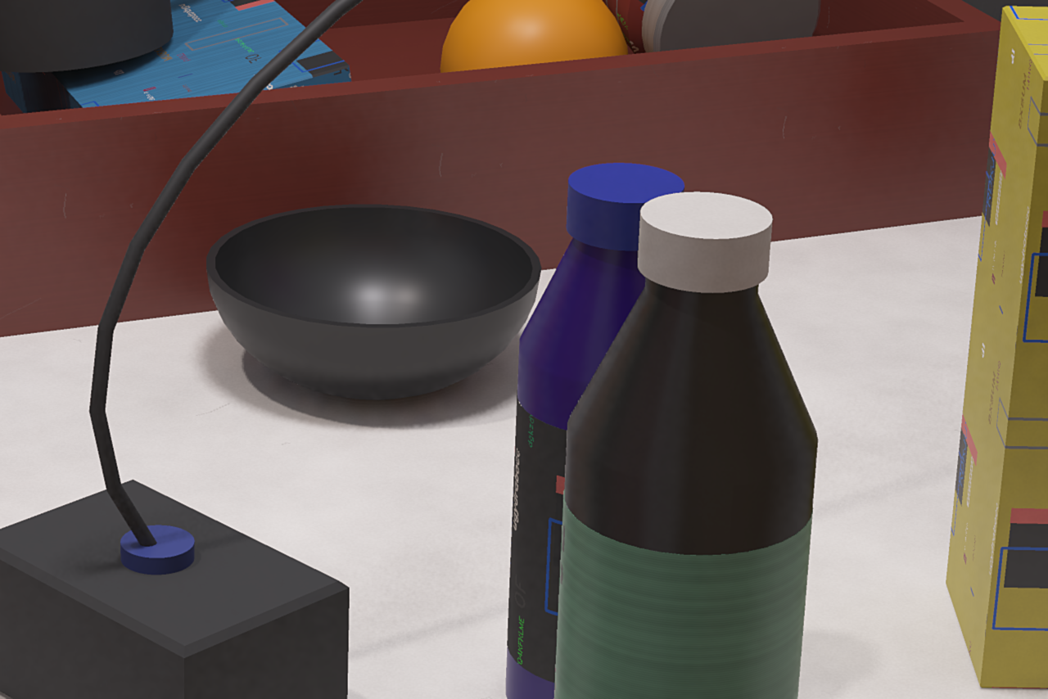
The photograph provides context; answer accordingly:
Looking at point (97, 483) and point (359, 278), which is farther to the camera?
point (359, 278)

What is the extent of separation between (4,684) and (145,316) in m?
0.270

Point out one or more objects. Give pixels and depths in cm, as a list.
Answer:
- bottle [688,479]: 73.6 cm

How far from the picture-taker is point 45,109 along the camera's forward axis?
4.177 feet

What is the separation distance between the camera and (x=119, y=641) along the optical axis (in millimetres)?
839

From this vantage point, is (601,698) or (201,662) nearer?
(601,698)

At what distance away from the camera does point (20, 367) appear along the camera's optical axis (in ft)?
3.578

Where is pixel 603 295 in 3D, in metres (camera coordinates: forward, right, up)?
(0.836, 0.020, 0.014)

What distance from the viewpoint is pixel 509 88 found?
1.155 m

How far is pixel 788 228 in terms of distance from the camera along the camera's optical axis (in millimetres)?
1225

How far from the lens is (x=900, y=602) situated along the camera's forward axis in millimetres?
957

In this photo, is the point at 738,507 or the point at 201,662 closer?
the point at 738,507

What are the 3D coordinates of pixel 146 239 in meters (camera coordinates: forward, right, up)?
(0.835, -0.097, 0.028)

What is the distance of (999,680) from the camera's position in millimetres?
909

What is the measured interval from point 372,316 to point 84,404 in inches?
4.49

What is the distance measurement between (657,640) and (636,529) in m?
0.028

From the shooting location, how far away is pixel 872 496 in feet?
3.356

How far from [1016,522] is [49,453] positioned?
317mm
